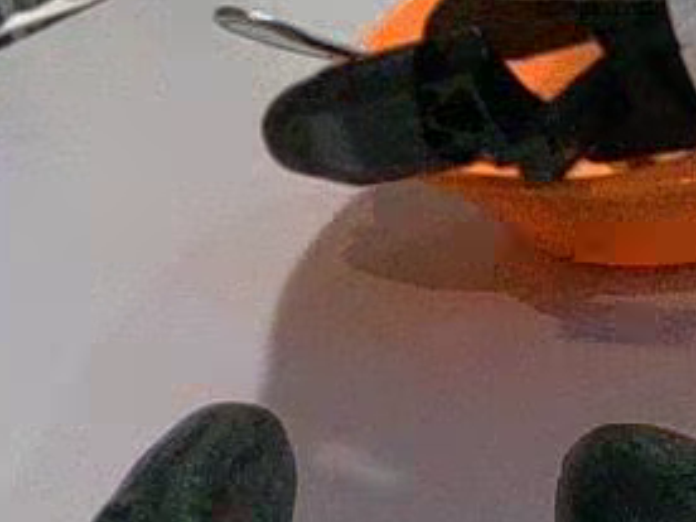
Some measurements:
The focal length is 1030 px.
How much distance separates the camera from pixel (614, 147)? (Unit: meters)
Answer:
~0.247 meters
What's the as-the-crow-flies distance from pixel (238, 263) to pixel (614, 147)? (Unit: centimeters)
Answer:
~15.2 centimeters
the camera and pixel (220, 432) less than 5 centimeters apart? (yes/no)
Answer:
no
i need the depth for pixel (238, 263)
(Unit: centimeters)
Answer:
~35.7 centimeters
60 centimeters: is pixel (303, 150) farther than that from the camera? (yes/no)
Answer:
no
